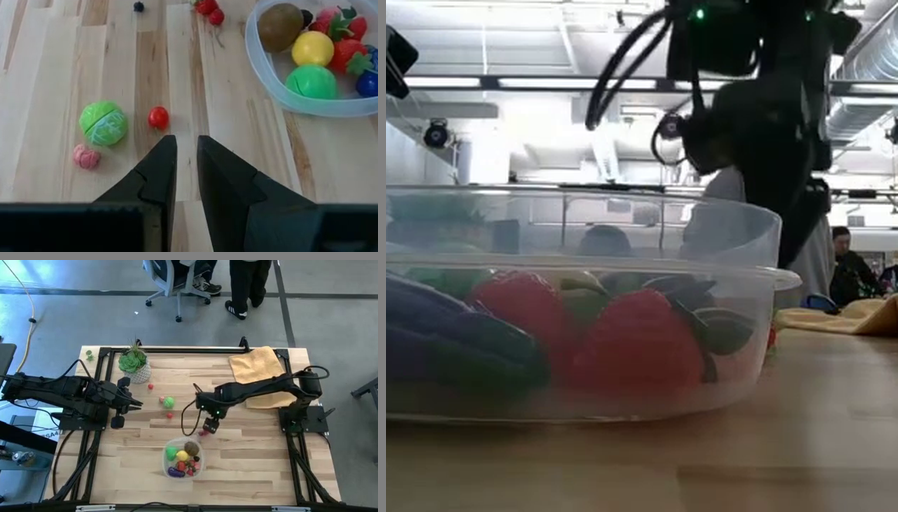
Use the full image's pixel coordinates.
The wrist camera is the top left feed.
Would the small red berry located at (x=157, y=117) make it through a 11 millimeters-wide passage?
No
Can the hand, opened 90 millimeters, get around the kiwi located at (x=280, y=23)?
Yes
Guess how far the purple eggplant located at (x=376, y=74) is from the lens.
290 millimeters
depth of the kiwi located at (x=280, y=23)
315 millimeters
